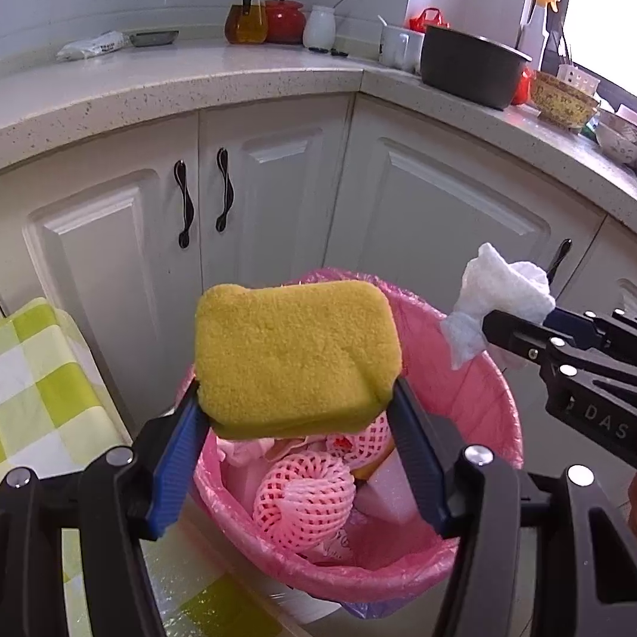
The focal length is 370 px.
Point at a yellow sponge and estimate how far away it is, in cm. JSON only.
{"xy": [299, 360], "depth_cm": 11.3}
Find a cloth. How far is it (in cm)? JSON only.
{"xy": [491, 285], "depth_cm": 17.6}
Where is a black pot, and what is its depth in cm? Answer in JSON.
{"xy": [478, 70], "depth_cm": 41.4}
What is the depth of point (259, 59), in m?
0.46
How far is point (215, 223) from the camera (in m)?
0.52
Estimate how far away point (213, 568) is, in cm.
19.3
